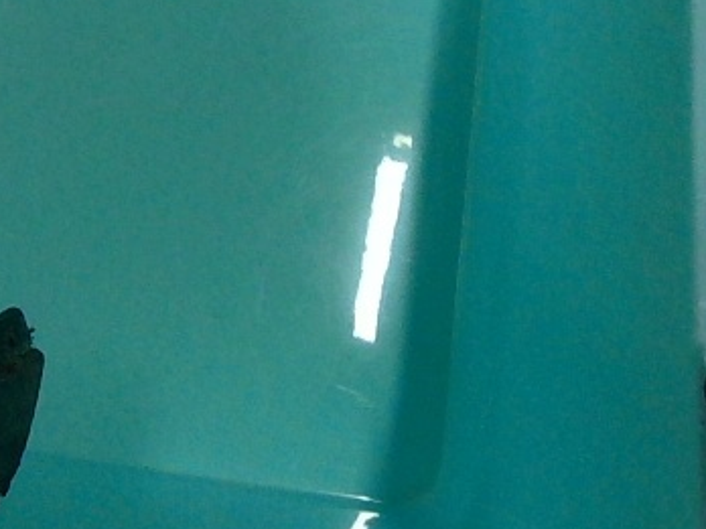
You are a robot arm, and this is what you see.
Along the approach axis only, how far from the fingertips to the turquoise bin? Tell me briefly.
About 14.2 cm.

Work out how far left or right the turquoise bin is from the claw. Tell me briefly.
3.0 cm to the left to line up with the turquoise bin.

